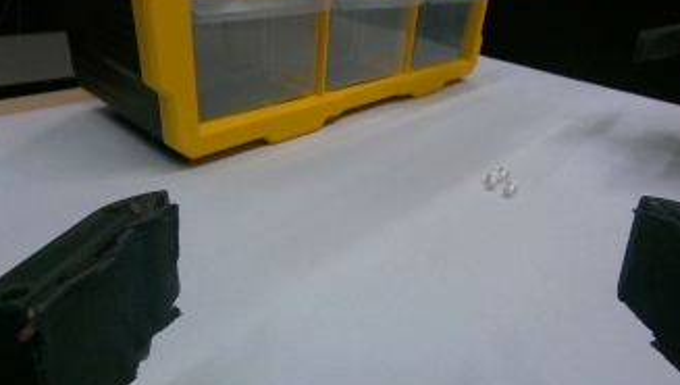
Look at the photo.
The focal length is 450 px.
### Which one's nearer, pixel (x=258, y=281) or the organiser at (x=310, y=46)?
pixel (x=258, y=281)

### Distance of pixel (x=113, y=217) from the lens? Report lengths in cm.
8.0 centimetres

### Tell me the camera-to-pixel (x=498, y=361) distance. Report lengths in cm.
18.9 centimetres

